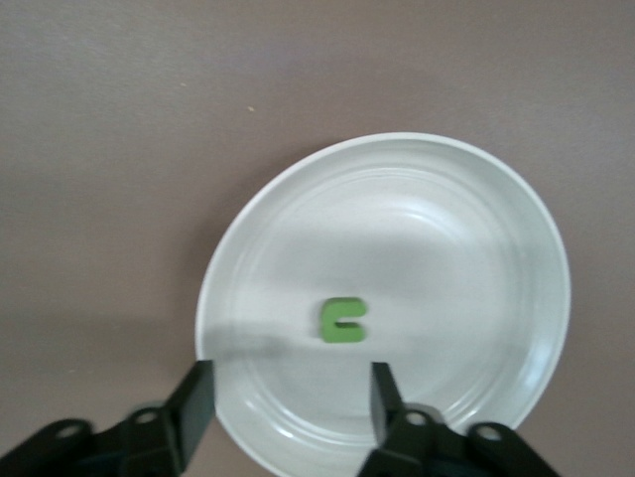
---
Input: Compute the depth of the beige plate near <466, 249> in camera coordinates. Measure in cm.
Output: Maybe 21.2 centimetres.
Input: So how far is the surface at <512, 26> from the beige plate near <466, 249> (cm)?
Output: The distance is about 12.0 centimetres.
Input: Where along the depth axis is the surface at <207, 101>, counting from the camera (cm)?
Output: The camera is 18.7 centimetres from the surface at <207, 101>.
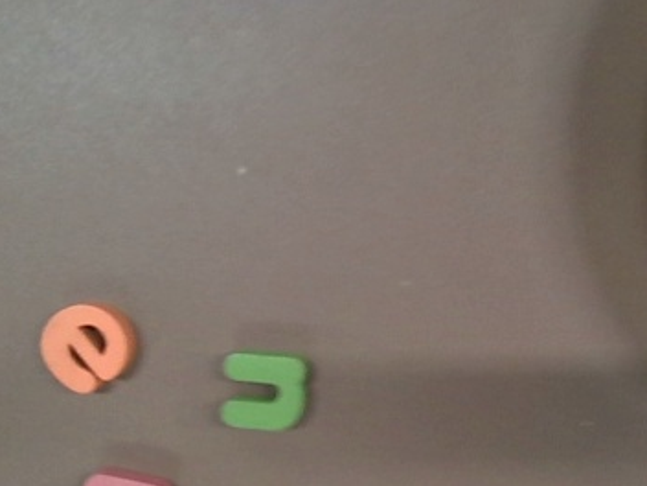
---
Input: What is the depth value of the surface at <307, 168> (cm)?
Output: 21.7 centimetres.
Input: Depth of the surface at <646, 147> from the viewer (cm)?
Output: 21.0 centimetres.
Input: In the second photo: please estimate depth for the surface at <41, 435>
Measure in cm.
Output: Approximately 22.4 centimetres.
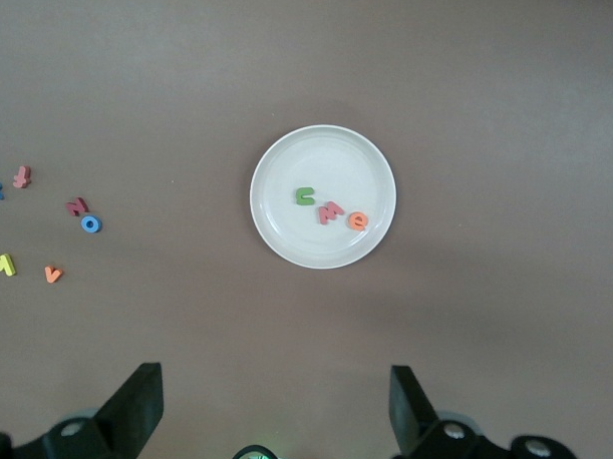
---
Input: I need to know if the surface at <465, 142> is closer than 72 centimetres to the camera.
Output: Yep.
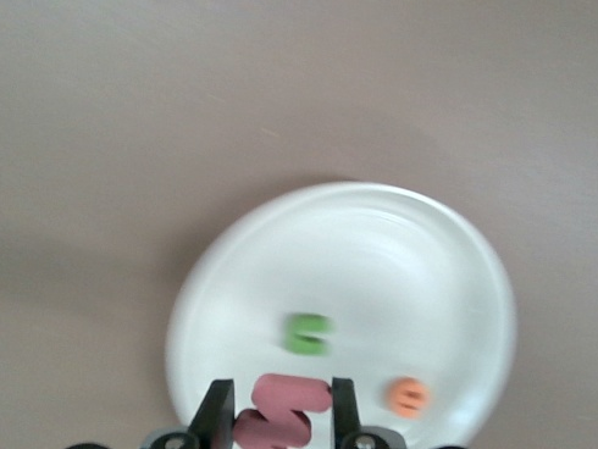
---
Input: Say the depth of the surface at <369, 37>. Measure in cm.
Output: About 26.0 centimetres.
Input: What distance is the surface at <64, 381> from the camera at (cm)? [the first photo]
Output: 20.3 centimetres or so.
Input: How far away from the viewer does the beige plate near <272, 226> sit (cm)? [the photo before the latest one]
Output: Looks like 55.2 centimetres.
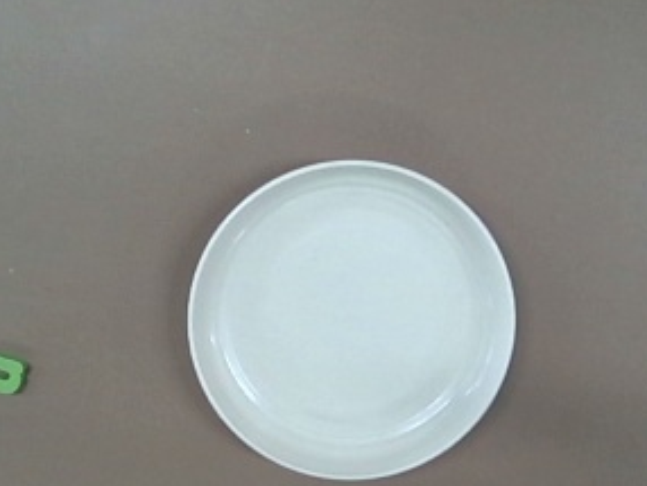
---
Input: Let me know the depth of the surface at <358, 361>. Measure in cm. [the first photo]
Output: Estimated at 21.8 centimetres.
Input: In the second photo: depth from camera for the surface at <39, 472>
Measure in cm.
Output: About 22.5 centimetres.
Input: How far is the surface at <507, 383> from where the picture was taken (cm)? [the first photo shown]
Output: 22.5 centimetres or so.
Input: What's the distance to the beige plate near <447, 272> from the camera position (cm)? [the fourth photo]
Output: I'd say 28.1 centimetres.
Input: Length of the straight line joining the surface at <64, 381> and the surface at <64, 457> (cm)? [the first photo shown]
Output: Best guess: 13.2 centimetres.
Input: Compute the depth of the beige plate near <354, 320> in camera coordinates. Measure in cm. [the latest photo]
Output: 54.8 centimetres or so.
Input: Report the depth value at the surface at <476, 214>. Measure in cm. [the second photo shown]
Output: I'd say 21.4 centimetres.
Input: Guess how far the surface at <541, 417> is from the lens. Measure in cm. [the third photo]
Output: 63.0 centimetres from the camera.
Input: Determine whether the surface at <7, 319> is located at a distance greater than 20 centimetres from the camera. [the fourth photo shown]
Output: Yep.
